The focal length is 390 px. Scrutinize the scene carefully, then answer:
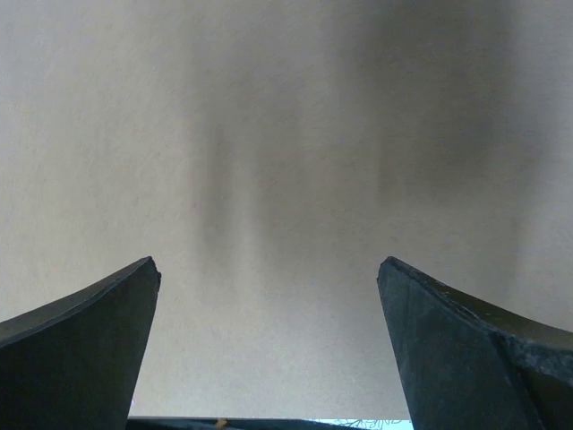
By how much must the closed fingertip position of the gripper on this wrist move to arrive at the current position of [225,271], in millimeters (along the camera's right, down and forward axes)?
(-25, 10, 56)

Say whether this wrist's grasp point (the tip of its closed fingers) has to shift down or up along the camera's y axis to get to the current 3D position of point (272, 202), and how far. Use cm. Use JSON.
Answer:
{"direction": "up", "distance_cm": 2.6}

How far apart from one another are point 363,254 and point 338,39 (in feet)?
0.309

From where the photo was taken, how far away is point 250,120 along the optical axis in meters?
0.180

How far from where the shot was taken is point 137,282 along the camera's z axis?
0.409 feet

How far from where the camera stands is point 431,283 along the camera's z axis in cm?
11.3

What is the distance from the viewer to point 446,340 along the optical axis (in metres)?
0.094

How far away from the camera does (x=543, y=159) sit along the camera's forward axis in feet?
0.499

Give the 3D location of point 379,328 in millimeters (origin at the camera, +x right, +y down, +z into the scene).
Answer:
(45, 55, 188)

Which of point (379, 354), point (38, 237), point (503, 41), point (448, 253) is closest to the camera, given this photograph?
point (503, 41)

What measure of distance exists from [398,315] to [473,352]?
0.155ft

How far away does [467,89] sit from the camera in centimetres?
15.3

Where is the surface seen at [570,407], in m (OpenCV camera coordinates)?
(0.041, 0.028, 0.057)

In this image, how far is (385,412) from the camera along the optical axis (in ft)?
0.655

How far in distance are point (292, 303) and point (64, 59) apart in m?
0.176

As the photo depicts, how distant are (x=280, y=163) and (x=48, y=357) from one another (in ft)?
0.418

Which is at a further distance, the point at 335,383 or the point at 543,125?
the point at 335,383

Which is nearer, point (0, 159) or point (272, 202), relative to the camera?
point (272, 202)

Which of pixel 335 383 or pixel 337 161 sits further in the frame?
pixel 335 383

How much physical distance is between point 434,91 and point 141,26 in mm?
138

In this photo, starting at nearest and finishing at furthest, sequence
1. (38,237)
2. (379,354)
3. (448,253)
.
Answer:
(448,253), (379,354), (38,237)

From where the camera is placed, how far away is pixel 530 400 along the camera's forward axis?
0.209 feet

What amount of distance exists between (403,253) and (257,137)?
85mm

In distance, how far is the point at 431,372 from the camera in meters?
0.103

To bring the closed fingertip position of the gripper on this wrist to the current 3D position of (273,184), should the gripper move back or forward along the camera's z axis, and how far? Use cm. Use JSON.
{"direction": "forward", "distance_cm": 3.6}

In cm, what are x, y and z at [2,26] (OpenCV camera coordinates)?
(-15.6, -10.4, 20.5)

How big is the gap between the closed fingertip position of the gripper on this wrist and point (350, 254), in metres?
0.051
